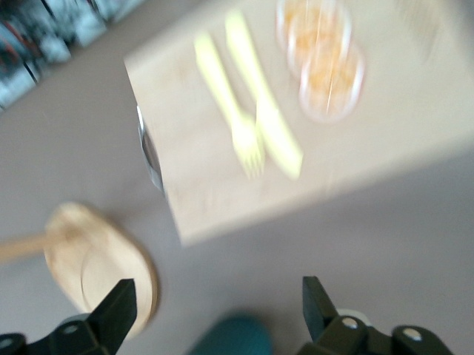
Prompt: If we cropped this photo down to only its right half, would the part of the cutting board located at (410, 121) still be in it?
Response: yes

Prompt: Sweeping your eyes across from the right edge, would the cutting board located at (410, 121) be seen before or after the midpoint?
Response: before

